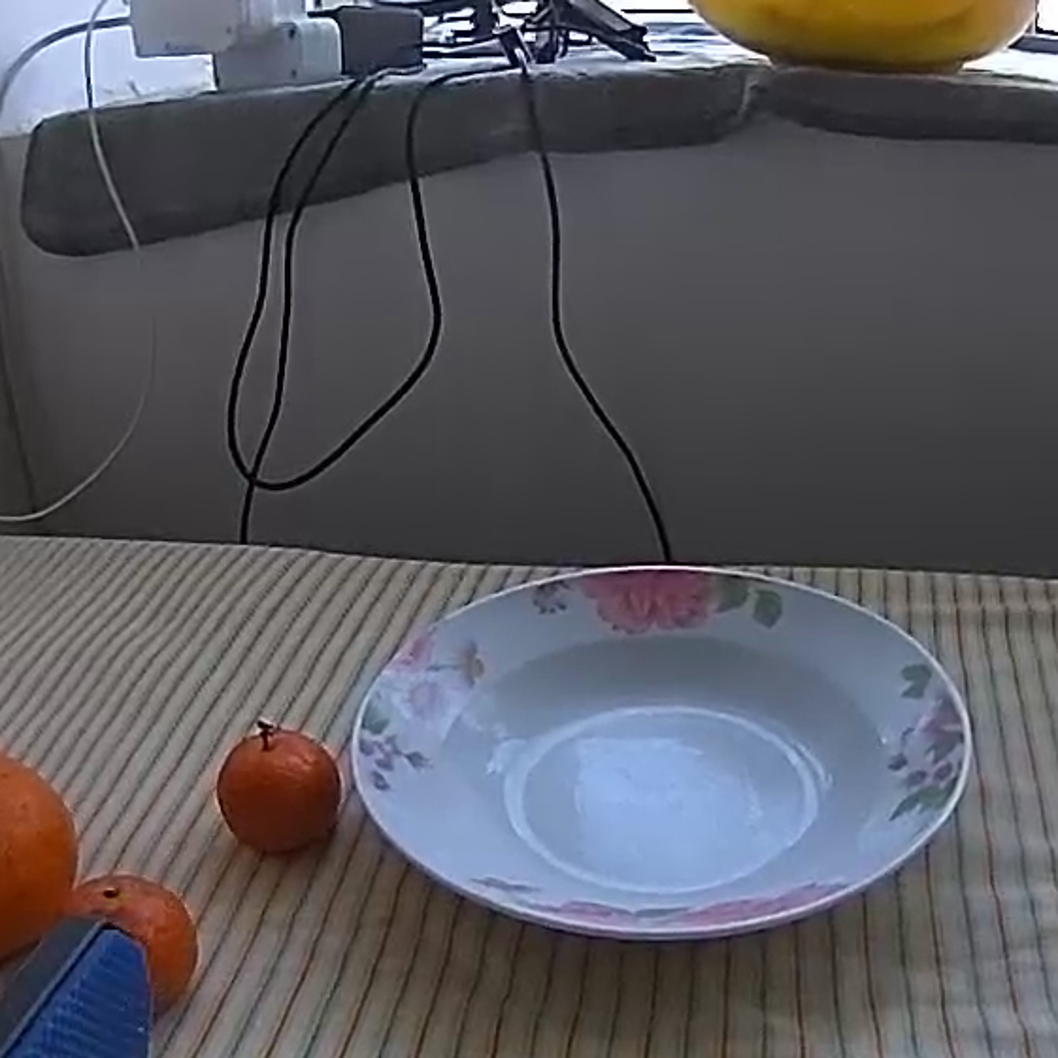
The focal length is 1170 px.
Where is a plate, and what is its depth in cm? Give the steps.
Position in the image: (596, 753)
Edges: (351, 753), (970, 753)
Apparent size = 970 - 351 = 619 px
Actual size ≈ 17.6 cm
Depth = focal length × actual size / apparent size = 1170 × 17.6 / 619 = 33.3 cm
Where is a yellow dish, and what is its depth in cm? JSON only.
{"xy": [826, 14], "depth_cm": 50.0}
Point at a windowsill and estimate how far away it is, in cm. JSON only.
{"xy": [189, 157], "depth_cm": 57.4}
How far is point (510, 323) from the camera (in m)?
0.589
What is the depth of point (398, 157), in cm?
55.3
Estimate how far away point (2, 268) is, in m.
0.621
